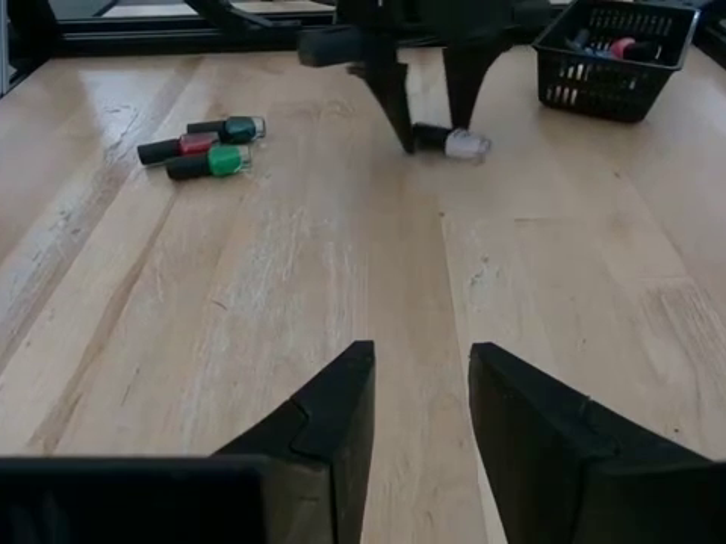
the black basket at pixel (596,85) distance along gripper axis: 33 cm
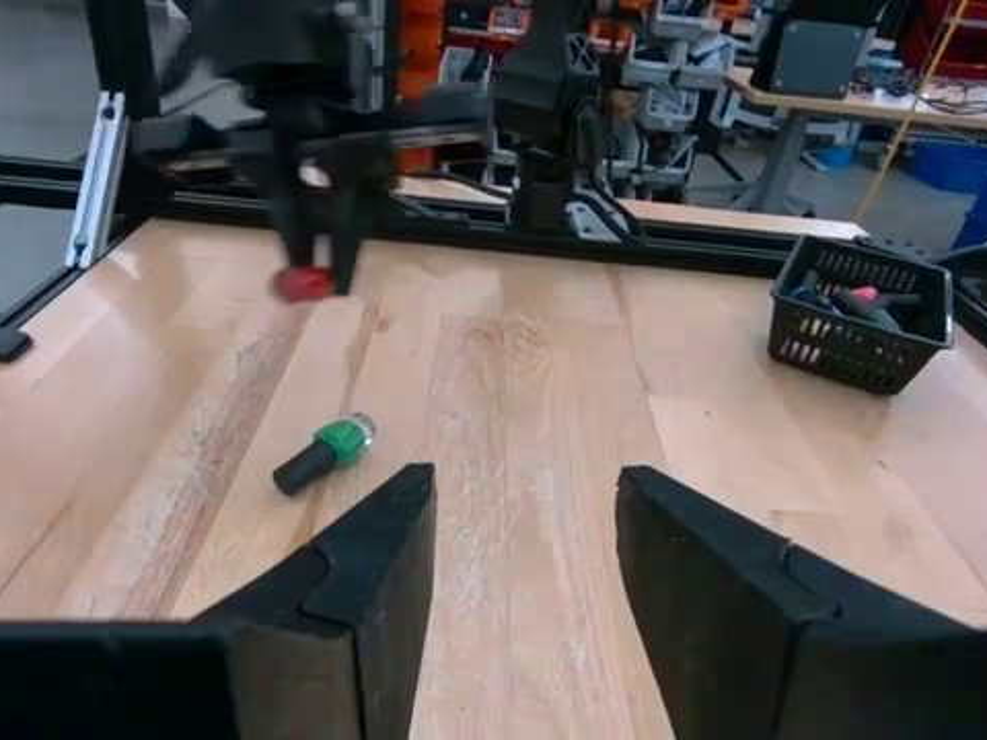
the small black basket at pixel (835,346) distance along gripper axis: 33 cm
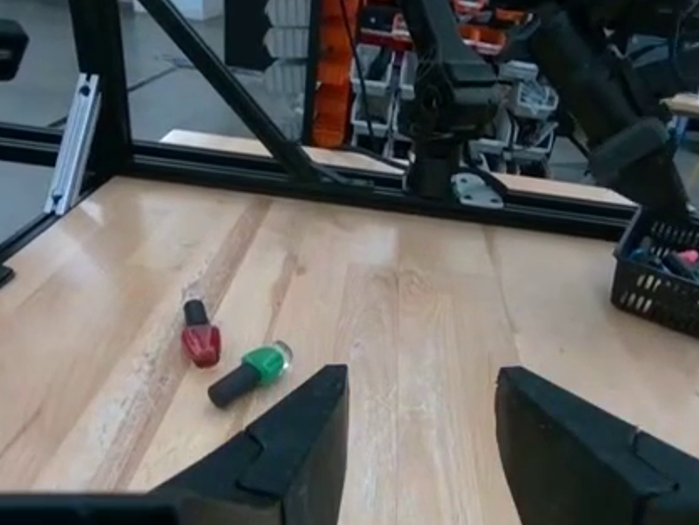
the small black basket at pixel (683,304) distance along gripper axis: 32 cm
